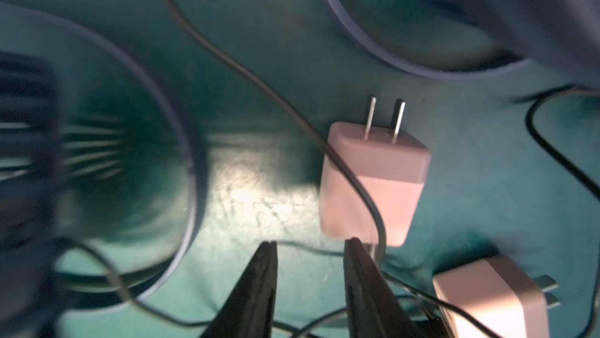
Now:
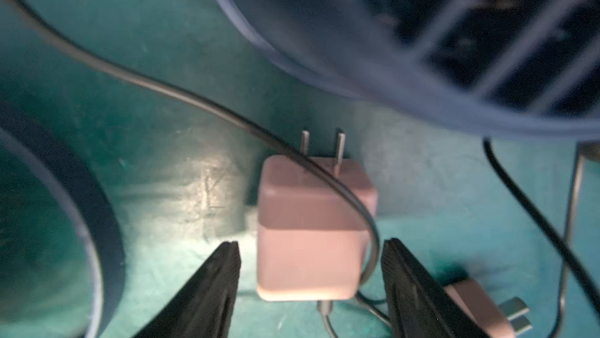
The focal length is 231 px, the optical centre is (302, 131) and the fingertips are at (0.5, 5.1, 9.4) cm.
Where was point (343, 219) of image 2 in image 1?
[402, 171]
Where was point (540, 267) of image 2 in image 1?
[569, 254]
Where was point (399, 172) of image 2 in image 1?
[446, 146]
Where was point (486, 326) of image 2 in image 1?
[520, 293]
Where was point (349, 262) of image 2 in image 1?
[403, 210]
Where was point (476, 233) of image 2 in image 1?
[510, 212]
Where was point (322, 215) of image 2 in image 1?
[384, 165]
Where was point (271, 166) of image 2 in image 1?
[338, 127]
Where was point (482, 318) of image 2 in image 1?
[515, 287]
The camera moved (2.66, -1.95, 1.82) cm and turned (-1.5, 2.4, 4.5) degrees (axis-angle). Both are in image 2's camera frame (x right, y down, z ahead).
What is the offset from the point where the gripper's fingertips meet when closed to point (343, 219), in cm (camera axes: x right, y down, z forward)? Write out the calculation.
Same point in image 1: (402, 171)
Lens distortion: small
Corrected for the turn = (402, 171) rotated by (1.5, -2.4, -4.5) degrees = (393, 157)
Parallax in y = 157 − 219 = -62 px
Pixels from centre = 157 − 131 = 26 px
Depth = (focal length × move down − pixels from centre × move ahead) ÷ parallax = (231 × (-1.95) − 26 × 1.82) ÷ (-62) = (-450.45 − 47.32) ÷ (-62) = -497.77 ÷ (-62) = 8.0 cm
Right of the camera ≈ 1.4 cm
Down from the camera ≈ 2.9 cm
From the fingertips = (right, down, depth) − fingertips = (1.4, 2.9, 8.0) − (0.5, 5.1, 9.4) = (0.9, -2.2, -1.4) cm
Between the fingers? no
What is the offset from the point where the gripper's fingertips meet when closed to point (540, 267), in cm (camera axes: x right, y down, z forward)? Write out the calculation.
Same point in image 1: (569, 254)
Lens distortion: small
Corrected for the turn = (569, 254) rotated by (1.5, -2.4, -4.5) degrees = (552, 221)
Parallax in y = 221 − 267 = -46 px
Pixels from centre = 221 − 131 = 90 px
Depth = (focal length × move down − pixels from centre × move ahead) ÷ parallax = (231 × (-1.95) − 90 × 1.82) ÷ (-46) = (-450.45 − 163.8) ÷ (-46) = -614.25 ÷ (-46) = 13.4 cm
Right of the camera ≈ 13.9 cm
Down from the camera ≈ 7.4 cm
From the fingertips = (right, down, depth) − fingertips = (13.9, 7.4, 13.4) − (0.5, 5.1, 9.4) = (13.4, 2.3, 4.0) cm
Between the fingers? no
